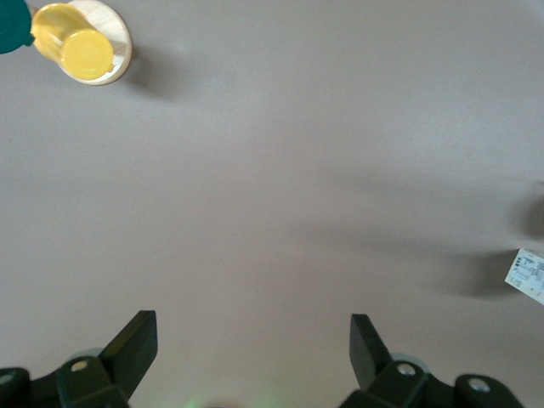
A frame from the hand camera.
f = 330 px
1. For this image, determine the depth of the milk at pixel x=527, y=273. (in centimetres) Round it. Number only.
59
2. Is point x=235, y=325 less than 200 cm out from the lens?
yes
3. Tell me how far into the scene point x=465, y=203 sits, measured from the camera. (in centimetres) Round it. Number only.
60
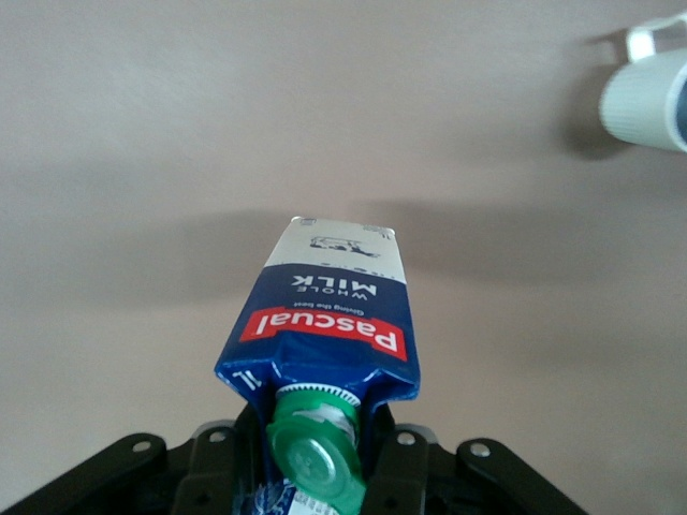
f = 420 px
4. For this image, determine the depth of the green cap at pixel x=313, y=456. (in centimetres) Round it. Number only.
12
5. Is point x=187, y=166 less than 66 cm out from the lens?
yes
6. Tell me how far into the scene point x=557, y=70 sits, measured from the camera. (in centimetres) Round it. Number only.
39
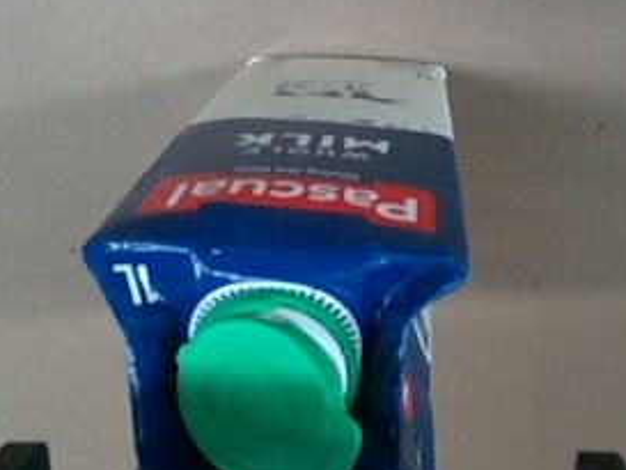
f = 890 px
7. For this image, determine the depth of the round green screw cap at pixel x=274, y=395. (in centimetres) Round it. Number only.
15
8. Is the small gable-top milk carton at pixel x=296, y=338 less than 10 cm out from the lens?
no
9. Tell me how far into the scene point x=10, y=269 sits, measured from the camera. (in centimetres) Round it. Number only.
38
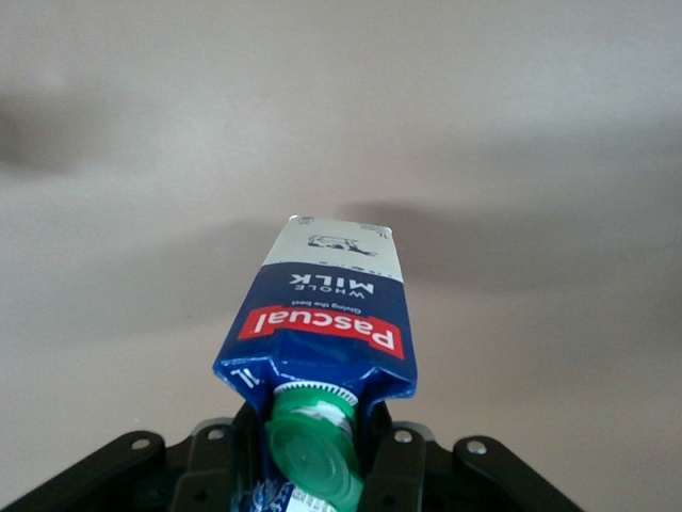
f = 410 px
10. For this image, determine the depth of the green cap at pixel x=311, y=450. (in centimetres) Round it. Number only.
12
11. Is the milk at pixel x=325, y=324 less than 30 cm out from the lens?
yes
12. Tell me how far into the scene point x=530, y=133 sits, measured from the camera. (in centimetres) Round it. Number only.
40
